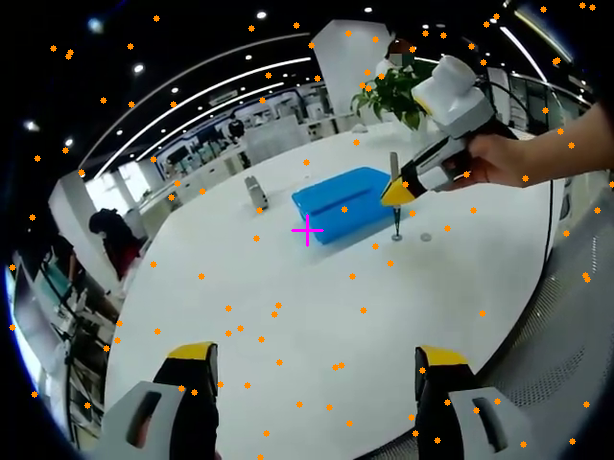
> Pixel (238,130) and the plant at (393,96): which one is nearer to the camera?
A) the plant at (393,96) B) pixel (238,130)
A
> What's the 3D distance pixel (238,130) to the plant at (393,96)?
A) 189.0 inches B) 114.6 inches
A
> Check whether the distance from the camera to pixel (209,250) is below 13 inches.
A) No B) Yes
A
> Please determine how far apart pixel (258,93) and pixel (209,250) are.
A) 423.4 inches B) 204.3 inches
B
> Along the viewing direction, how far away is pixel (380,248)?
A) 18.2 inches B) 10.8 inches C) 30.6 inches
B
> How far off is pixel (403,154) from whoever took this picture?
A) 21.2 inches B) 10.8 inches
A
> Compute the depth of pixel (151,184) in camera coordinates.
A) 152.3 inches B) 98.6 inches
A
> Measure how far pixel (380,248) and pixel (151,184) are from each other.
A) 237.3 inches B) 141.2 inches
A
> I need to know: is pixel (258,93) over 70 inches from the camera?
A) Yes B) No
A
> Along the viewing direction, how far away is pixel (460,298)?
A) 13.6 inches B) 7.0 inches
B
